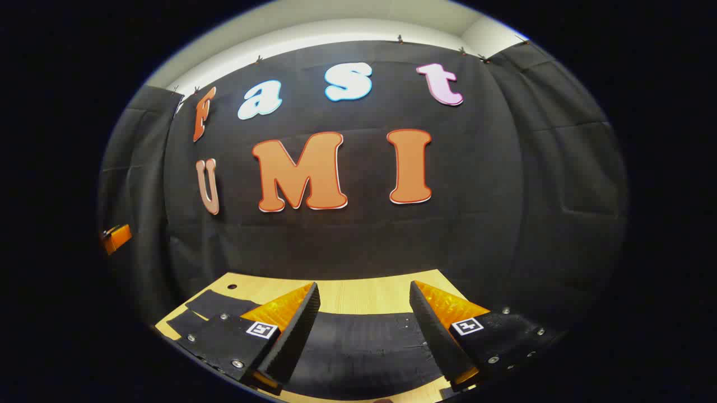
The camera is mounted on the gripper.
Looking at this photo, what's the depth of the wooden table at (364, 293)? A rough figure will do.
59 centimetres.
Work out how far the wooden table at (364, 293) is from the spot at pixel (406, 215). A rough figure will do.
37 centimetres.
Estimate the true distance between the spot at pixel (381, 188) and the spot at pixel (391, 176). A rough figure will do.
6 centimetres.
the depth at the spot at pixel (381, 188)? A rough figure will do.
59 centimetres.
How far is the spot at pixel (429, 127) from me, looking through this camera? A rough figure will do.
54 centimetres.
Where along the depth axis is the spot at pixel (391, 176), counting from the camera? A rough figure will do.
58 centimetres.
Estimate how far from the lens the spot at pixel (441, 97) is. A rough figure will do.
49 centimetres.
